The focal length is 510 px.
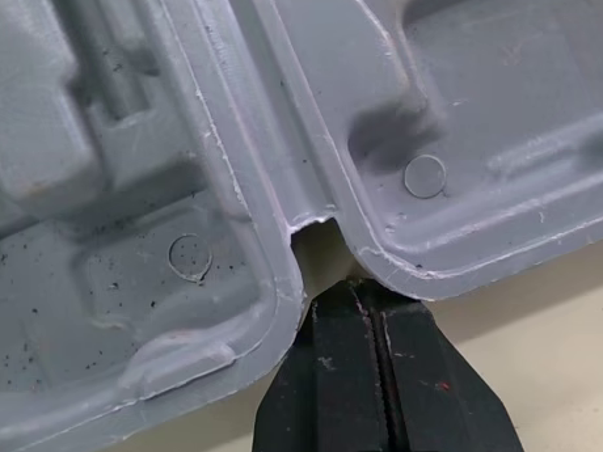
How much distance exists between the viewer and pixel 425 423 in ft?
0.194

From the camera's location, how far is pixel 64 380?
93 mm

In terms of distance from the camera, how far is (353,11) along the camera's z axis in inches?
3.32

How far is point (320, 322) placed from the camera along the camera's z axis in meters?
0.079

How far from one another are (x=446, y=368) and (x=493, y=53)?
0.196 ft

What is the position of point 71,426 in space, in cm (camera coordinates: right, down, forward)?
(-3.4, 3.0, 7.6)

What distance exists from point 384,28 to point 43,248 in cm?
7.1

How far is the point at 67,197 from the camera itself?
0.085m

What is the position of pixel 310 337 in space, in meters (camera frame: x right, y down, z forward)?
(0.001, 0.017, 0.078)

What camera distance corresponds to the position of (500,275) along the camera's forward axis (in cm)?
7.7

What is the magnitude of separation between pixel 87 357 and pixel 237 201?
44 mm

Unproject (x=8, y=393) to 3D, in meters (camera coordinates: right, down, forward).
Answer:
(-0.053, 0.031, 0.093)

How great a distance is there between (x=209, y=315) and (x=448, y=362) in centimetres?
4.2

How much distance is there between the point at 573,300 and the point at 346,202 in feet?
0.172

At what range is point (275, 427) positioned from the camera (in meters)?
0.061

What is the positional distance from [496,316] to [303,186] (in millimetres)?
47

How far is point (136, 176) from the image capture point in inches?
3.41

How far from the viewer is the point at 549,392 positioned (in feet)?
0.318
